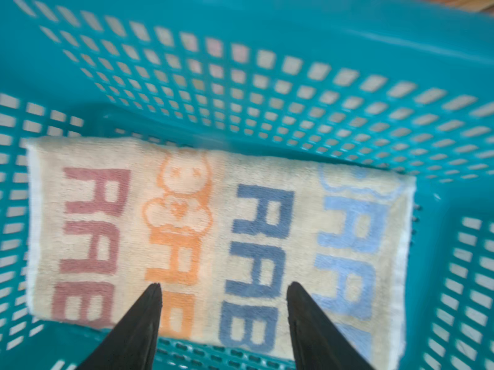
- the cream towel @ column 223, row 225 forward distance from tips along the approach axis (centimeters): 6.0
